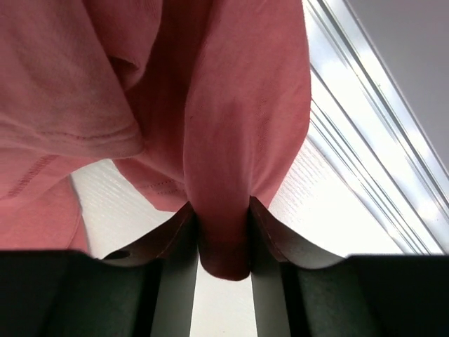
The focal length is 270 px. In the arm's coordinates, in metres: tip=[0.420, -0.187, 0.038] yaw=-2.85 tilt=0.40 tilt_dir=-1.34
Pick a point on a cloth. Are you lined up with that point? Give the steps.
Cloth: pixel (136, 57)
Going straight down, the gripper lands at: (222, 204)
Error right in the image ≈ -0.027 m
Error up in the image ≈ 0.077 m
Image right, in the arm's axes = (cos(yaw), sin(yaw)) = (cos(-2.85), sin(-2.85)) = (-0.958, -0.287)
Image up, in the arm's axes = (-sin(yaw), cos(yaw)) = (0.287, -0.958)
Move = error right · image right + error up · image up = -0.027 · (-0.958, -0.287) + 0.077 · (0.287, -0.958) = (0.048, -0.066) m
Goal = tip + move = (0.420, -0.187) + (0.048, -0.066) = (0.468, -0.253) m
Length of the move = √(0.048² + (-0.066)²) = 0.082 m
Lined up (within 0.02 m)? 0.082 ≥ 0.02, so no
